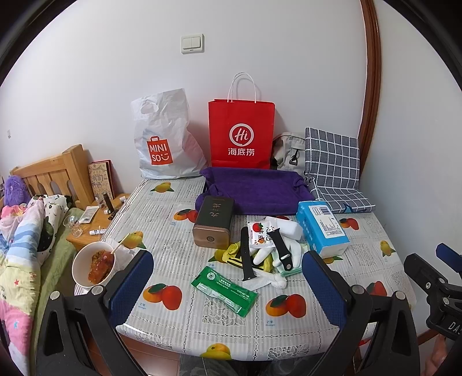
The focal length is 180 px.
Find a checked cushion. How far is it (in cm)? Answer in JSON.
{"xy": [332, 161], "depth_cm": 56.6}
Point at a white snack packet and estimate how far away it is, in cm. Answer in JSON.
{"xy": [260, 234], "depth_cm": 36.3}
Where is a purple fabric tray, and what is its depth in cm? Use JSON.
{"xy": [254, 187], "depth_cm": 60.2}
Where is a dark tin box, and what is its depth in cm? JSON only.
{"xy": [214, 221], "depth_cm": 38.7}
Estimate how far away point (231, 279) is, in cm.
33.9
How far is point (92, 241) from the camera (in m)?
0.584
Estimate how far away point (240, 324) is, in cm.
26.1
